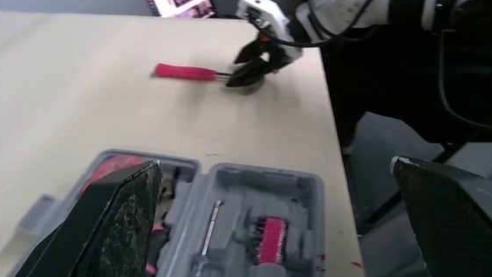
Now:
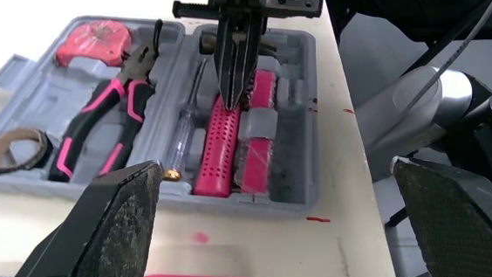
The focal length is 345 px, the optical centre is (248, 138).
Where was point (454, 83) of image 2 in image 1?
hidden
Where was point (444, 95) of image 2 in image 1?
hidden
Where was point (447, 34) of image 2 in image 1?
[463, 137]
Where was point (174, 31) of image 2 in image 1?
[191, 169]
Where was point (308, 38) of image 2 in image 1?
[317, 182]
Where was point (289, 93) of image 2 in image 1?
[297, 245]
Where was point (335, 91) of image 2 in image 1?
[344, 239]
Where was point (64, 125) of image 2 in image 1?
hidden
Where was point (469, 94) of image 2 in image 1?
hidden
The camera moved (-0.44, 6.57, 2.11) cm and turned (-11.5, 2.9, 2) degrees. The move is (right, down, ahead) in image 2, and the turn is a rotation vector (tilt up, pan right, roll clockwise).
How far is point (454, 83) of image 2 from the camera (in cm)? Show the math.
In image 1: hidden, so can't triangulate
Estimated depth ≈ 38.5 cm
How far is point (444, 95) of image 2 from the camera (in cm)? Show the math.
In image 1: hidden, so can't triangulate
Estimated depth ≈ 38.0 cm
